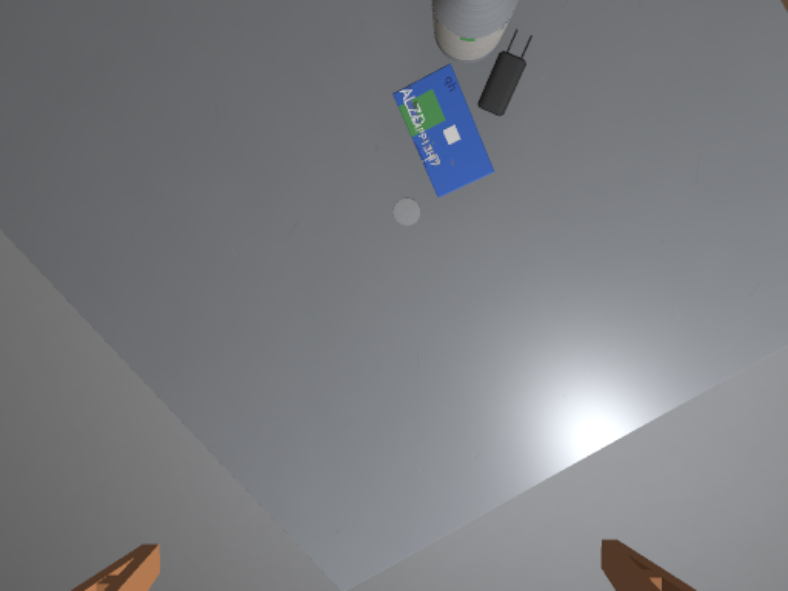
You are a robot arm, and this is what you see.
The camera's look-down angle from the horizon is 73°.
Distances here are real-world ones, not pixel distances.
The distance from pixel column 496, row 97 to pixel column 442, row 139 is 5.7 cm.
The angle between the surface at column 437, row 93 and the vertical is 90°.
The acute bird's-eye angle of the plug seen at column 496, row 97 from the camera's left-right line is 68°.
